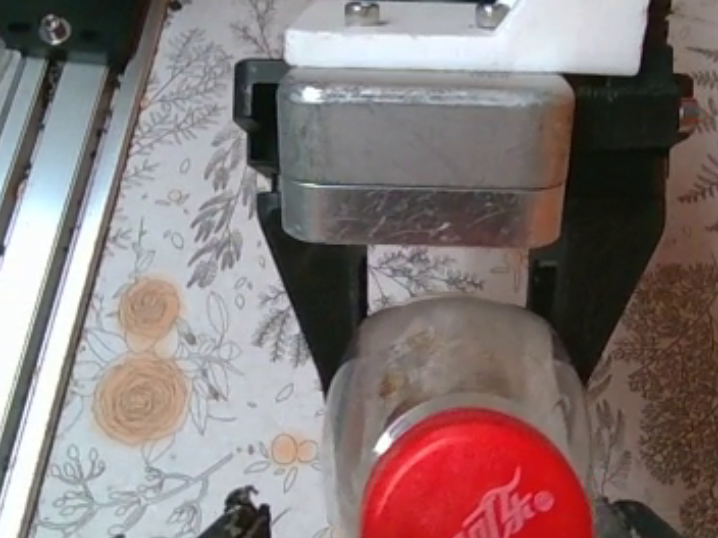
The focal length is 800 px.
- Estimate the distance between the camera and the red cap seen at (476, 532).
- 0.094 m.
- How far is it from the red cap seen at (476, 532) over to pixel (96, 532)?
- 0.267 m.
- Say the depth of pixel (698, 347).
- 0.354 m.
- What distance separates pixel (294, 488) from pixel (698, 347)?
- 0.192 m.
